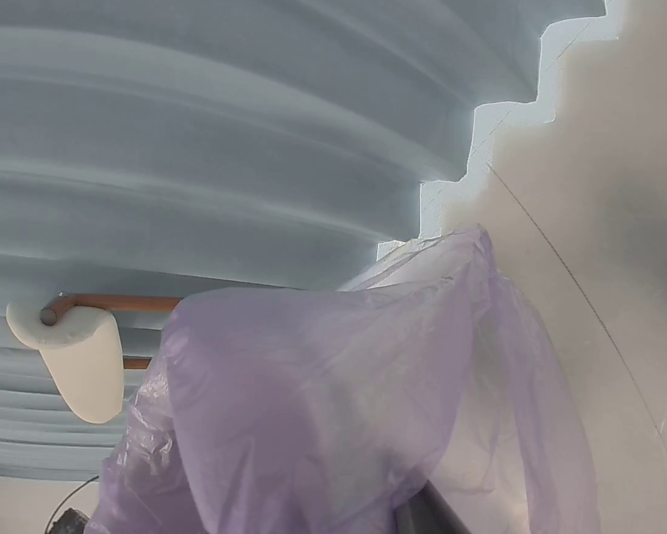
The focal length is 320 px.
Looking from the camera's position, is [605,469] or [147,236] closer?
[605,469]

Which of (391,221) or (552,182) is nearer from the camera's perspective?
(552,182)

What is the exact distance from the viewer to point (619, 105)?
33.3cm

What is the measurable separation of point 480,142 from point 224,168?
18.48 inches

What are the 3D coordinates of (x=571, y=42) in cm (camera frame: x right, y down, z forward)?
(39.3, -40.5, 39.7)

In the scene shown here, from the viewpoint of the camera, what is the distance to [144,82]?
372 millimetres

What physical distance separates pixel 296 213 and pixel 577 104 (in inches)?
20.05

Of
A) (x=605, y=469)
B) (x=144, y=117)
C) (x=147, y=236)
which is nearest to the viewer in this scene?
(x=605, y=469)

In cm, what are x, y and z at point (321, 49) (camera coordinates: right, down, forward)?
(-2.2, -29.3, 38.9)

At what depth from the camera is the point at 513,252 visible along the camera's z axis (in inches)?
19.14

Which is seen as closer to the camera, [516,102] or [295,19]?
[295,19]

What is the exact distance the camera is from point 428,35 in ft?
1.283

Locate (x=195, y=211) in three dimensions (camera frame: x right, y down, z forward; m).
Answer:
(-0.268, -0.110, 0.597)

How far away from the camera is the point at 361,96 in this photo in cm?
42.8

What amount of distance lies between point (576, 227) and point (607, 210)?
2.11 inches

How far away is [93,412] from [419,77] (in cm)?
97.1

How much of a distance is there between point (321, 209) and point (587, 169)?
0.436m

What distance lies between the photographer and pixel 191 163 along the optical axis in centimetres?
45.2

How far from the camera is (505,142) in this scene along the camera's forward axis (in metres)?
0.520

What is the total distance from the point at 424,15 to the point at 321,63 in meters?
0.151

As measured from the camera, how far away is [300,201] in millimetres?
536

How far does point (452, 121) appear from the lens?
51.2cm

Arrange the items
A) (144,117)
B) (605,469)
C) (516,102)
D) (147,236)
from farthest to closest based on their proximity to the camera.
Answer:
(147,236) → (516,102) → (144,117) → (605,469)
